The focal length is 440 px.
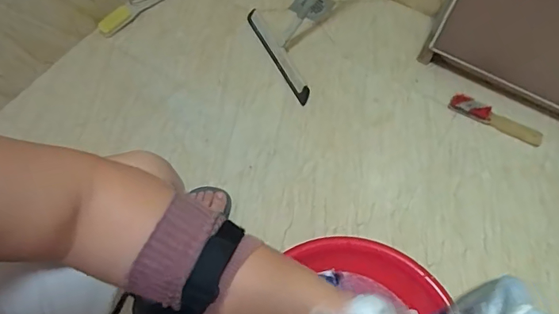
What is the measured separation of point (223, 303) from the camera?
347 mm

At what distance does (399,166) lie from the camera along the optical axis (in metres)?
0.96

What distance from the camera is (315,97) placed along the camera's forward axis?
3.429 ft

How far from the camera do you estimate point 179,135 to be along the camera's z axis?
1008mm

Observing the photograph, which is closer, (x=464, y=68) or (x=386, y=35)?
(x=464, y=68)

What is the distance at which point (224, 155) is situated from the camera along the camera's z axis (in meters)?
0.97

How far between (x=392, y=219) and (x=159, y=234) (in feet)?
2.14

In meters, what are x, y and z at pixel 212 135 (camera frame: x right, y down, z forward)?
(-0.152, -0.050, 1.006)

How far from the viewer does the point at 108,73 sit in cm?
109.8

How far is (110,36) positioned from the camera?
3.701 ft

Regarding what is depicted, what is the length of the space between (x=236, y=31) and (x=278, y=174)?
428 mm

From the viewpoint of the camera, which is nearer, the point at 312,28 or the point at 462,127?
the point at 462,127

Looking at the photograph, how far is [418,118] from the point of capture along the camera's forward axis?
40.14 inches

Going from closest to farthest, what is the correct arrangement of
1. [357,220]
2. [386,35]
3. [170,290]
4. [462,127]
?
[170,290], [357,220], [462,127], [386,35]

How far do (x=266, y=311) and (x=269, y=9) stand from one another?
0.95 meters

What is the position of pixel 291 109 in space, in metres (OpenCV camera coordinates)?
(0.027, -0.109, 1.019)

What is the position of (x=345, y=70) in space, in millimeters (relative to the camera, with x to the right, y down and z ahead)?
(163, -216, 1092)

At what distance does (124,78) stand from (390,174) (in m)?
0.68

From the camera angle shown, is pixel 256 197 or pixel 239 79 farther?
pixel 239 79

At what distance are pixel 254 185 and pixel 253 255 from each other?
1.879ft

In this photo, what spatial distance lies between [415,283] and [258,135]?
454 mm

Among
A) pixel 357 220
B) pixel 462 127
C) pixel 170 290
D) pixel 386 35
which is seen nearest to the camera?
pixel 170 290

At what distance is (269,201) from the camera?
0.91 metres
